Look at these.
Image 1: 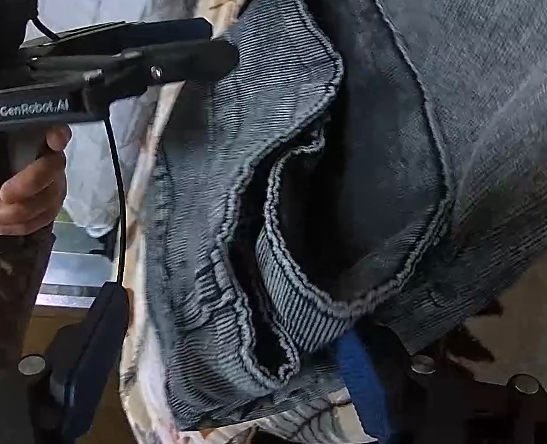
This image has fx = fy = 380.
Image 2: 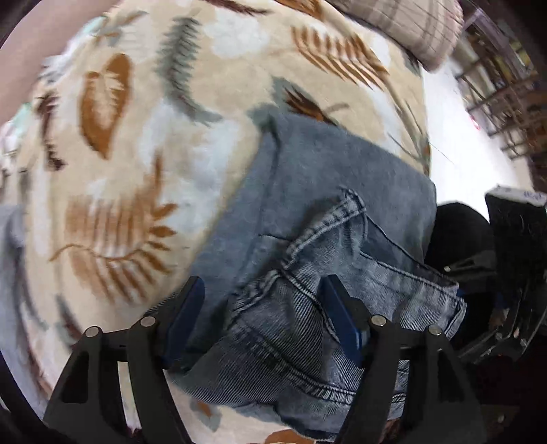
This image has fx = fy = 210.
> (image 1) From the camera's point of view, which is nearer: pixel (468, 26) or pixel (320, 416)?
pixel (468, 26)
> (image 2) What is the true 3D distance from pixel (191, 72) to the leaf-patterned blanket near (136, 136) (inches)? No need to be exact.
4 inches
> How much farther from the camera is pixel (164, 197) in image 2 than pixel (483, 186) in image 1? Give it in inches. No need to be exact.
3 inches
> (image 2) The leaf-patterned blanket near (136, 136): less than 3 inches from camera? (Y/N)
N
